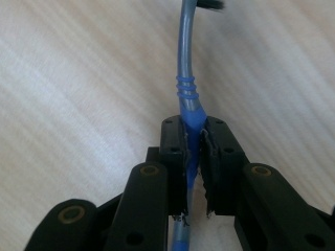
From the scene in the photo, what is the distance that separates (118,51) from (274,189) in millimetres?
97

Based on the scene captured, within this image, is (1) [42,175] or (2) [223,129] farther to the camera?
(1) [42,175]

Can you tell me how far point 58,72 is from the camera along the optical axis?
120 millimetres

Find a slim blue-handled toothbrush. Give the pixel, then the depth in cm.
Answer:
(188,89), 9.3 cm

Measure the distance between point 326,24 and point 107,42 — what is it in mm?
117

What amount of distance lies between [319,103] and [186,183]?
0.311ft

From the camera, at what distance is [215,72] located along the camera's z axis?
0.400 feet

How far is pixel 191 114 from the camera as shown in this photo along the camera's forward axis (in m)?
0.10

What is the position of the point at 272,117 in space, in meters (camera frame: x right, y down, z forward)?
(0.058, -0.004, 0.125)

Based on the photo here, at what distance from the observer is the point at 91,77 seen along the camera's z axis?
0.12m

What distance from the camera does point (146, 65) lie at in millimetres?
120

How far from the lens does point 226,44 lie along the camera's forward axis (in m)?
0.12

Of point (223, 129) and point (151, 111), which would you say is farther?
point (151, 111)

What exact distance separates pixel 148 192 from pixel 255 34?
102mm

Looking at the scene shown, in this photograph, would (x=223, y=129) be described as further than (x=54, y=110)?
No

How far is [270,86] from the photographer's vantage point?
12.3 centimetres

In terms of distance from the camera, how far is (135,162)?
12.6 centimetres

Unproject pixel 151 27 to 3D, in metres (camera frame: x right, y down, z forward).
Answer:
(-0.008, -0.051, 0.118)
